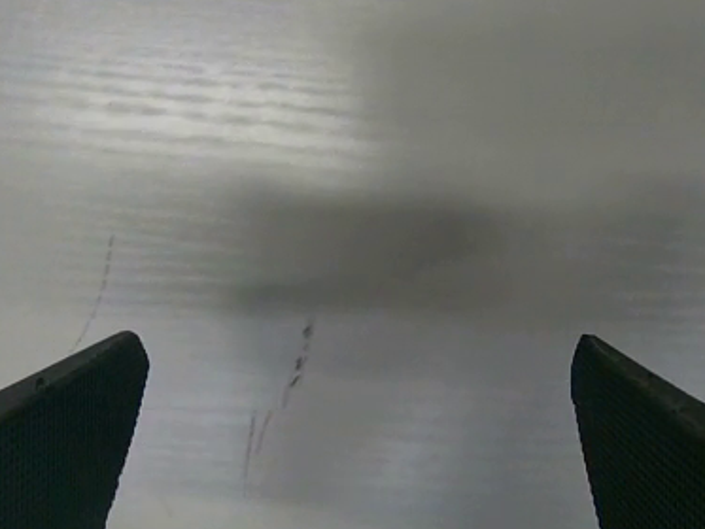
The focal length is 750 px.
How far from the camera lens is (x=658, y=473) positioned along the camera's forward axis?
0.104m

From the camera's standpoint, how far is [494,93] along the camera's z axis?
0.174 m

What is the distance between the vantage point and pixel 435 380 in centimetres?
19.0

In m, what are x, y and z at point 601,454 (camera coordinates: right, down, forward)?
(0.045, 0.034, 0.131)

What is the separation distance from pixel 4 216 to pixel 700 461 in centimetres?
16.8

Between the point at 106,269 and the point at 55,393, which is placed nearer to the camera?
the point at 55,393

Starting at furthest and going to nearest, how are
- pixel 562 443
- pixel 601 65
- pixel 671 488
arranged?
1. pixel 562 443
2. pixel 601 65
3. pixel 671 488

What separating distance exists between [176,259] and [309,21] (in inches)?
2.62

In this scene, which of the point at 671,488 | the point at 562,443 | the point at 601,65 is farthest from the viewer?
the point at 562,443

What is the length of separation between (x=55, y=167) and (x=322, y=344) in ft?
0.260

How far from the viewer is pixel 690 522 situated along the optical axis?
93mm

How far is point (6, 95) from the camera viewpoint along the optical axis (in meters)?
0.183

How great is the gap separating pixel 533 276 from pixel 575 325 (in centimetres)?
1.7

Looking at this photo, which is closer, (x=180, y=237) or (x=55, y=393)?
(x=55, y=393)

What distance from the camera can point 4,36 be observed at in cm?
18.0

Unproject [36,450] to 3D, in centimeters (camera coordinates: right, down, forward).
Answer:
(-4.6, 2.7, 10.9)

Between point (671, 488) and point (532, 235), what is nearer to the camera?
point (671, 488)

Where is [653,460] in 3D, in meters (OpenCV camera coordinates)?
(0.044, 0.029, 0.107)

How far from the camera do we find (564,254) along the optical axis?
0.594 feet

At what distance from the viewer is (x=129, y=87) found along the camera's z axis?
0.591 feet

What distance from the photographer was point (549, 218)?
179mm

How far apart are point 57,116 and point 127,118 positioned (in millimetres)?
17

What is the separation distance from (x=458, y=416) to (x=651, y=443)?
88mm
